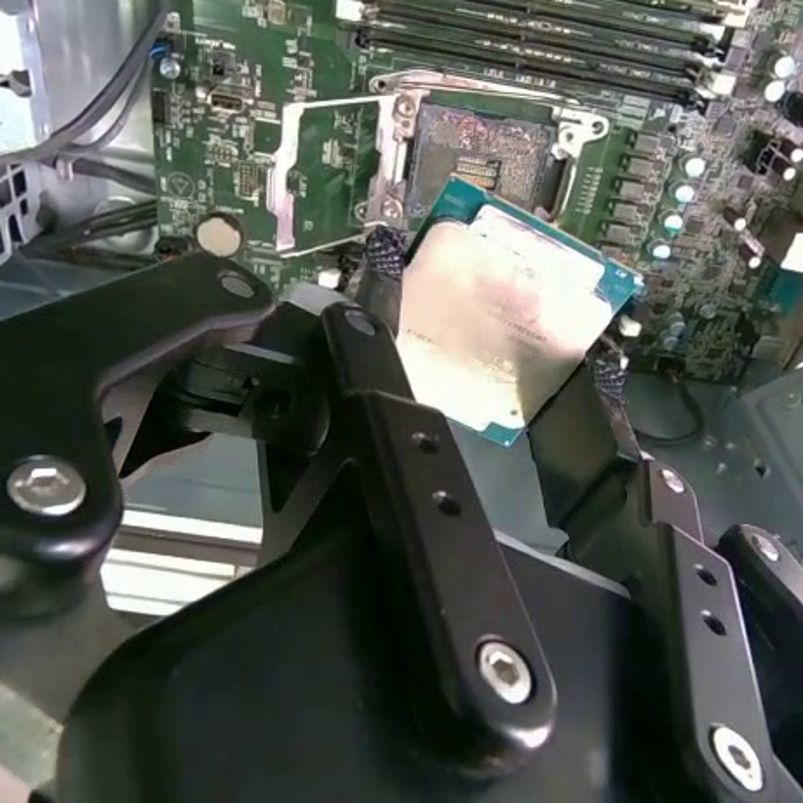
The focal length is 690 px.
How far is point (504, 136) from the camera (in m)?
0.296
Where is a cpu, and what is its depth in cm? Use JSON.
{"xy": [506, 326], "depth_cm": 14.2}
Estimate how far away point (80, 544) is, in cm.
6.1
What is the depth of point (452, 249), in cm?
13.8
